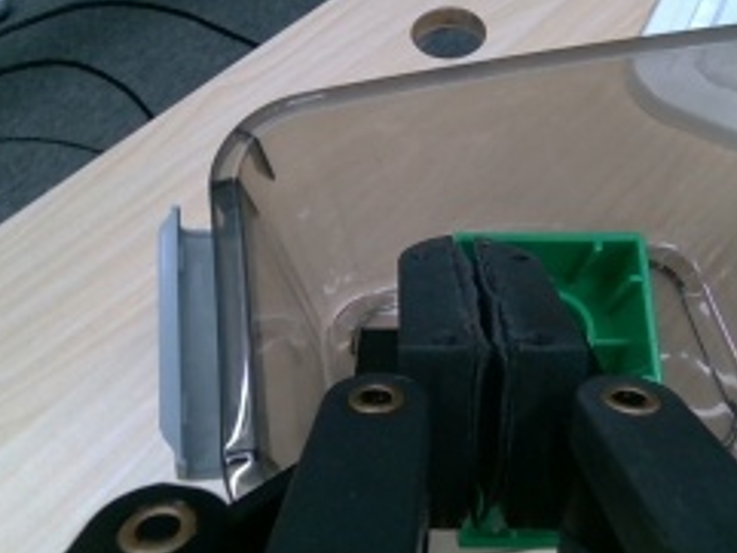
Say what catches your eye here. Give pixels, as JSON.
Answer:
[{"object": "green block", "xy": [591, 294]}]

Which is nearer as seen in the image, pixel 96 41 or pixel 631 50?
pixel 631 50

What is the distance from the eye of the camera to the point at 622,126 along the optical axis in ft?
0.896

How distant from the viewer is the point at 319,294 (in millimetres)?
324

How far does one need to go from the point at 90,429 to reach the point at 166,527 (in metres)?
0.294

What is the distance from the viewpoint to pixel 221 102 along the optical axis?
0.426 metres

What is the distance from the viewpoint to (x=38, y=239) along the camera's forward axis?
15.20 inches

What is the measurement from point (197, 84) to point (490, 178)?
3.763ft

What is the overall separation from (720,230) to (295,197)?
8.67 inches

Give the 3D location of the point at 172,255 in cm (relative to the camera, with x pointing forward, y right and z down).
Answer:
(22.3, -6.4, -0.7)

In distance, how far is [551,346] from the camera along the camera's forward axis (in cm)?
8.0

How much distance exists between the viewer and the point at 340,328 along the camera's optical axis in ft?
1.100

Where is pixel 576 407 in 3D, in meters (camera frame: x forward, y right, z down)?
(0.073, 0.023, 0.015)

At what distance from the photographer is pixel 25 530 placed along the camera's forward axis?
0.308 meters

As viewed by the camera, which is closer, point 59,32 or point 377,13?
point 377,13

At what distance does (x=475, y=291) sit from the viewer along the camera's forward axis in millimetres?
97

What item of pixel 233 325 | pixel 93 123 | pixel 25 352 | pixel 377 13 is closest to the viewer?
pixel 233 325

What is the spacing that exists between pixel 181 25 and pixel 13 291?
117.9 centimetres
